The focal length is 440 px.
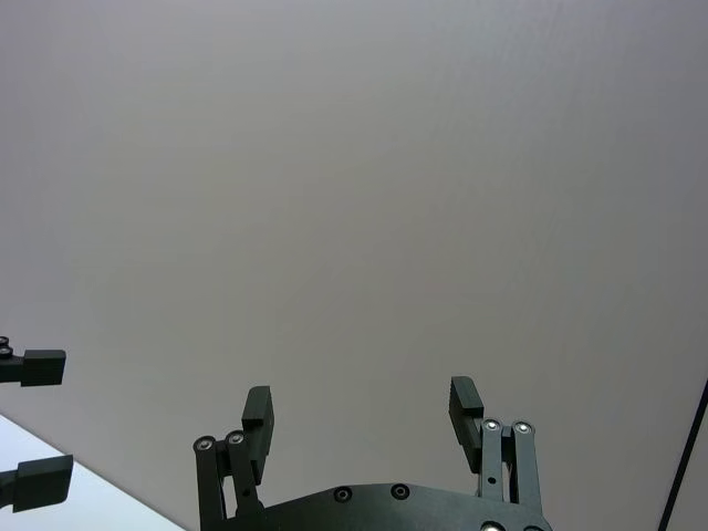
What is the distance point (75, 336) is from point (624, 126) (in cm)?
51.5

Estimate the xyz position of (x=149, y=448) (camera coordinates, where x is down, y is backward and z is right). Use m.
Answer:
(0.173, -0.410, -0.191)

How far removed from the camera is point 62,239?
0.456 meters

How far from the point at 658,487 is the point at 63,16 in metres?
0.669

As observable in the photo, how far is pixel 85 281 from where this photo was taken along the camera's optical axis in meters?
0.444

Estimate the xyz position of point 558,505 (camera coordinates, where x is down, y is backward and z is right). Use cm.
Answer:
(15.5, -28.0, 13.4)

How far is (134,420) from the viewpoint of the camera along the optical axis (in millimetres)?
418

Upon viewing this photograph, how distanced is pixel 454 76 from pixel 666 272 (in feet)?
0.617

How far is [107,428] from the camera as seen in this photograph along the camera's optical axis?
1.410 feet

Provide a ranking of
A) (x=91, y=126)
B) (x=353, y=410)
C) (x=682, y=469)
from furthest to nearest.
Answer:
(x=91, y=126) → (x=353, y=410) → (x=682, y=469)

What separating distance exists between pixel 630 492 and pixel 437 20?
34.0cm

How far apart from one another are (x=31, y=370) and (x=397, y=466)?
0.795 ft

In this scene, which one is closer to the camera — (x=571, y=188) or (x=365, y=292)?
(x=571, y=188)

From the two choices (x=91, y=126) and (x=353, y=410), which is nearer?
(x=353, y=410)

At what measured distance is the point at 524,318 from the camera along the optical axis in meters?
0.290

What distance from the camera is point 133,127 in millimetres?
427

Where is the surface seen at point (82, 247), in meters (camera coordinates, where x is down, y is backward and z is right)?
(-0.019, -0.447, -0.278)

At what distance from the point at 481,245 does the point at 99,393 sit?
39.7 centimetres

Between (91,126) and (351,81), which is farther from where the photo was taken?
(91,126)

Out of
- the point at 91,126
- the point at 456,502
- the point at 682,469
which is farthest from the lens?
the point at 91,126

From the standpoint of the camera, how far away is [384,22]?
332mm

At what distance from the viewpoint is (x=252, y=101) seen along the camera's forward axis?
1.240ft

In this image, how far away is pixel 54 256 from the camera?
0.460 m
